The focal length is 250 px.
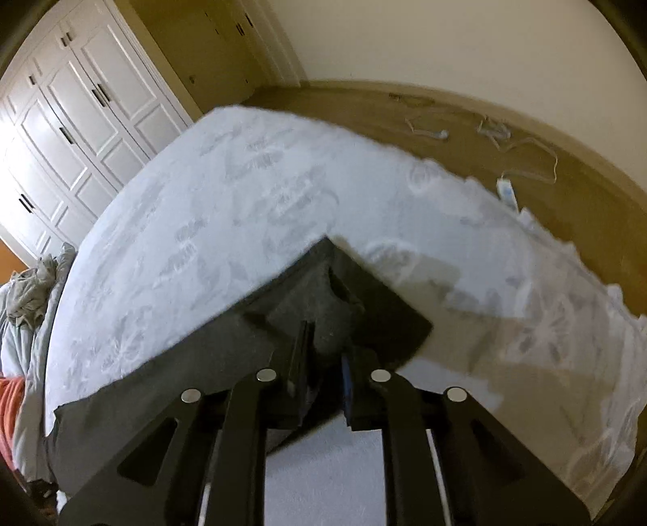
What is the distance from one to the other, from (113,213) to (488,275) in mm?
1275

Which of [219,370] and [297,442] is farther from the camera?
[219,370]

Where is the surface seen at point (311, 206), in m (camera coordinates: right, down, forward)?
(-0.010, -0.055, 0.241)

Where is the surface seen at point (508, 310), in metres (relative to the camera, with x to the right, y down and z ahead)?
(0.116, 0.030, 0.121)

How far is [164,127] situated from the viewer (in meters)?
1.469

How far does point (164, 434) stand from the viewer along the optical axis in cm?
5.0

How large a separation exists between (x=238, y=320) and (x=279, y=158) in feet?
0.816

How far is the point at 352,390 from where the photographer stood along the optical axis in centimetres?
7.5

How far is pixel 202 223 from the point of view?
315 millimetres

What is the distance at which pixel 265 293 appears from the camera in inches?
7.64

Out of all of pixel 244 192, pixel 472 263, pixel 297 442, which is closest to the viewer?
pixel 297 442

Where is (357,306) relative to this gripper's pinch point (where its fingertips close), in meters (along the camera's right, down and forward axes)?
(0.021, -0.009, 0.027)

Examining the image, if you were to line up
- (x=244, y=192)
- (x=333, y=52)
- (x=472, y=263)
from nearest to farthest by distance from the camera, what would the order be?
(x=472, y=263) < (x=244, y=192) < (x=333, y=52)

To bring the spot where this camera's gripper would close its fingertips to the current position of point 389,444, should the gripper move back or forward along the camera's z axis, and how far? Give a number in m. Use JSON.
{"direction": "back", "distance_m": 0.078}

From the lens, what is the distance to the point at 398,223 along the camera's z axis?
191 millimetres

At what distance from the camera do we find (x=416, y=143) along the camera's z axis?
3.342ft

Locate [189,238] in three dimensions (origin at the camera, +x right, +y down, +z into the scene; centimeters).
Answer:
(-18.5, -3.4, 31.1)

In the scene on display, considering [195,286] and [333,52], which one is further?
[333,52]

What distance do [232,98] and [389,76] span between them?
288.0 centimetres

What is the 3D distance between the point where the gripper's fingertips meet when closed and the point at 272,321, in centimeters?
5.8

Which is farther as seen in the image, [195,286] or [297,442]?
[195,286]

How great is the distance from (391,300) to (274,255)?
0.375 ft

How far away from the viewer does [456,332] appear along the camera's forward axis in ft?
0.422

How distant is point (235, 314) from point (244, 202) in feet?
0.536

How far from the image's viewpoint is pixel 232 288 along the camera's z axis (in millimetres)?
217

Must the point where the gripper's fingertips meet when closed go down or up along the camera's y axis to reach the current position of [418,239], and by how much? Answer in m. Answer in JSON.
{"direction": "up", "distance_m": 0.054}

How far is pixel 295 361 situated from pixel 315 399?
61mm
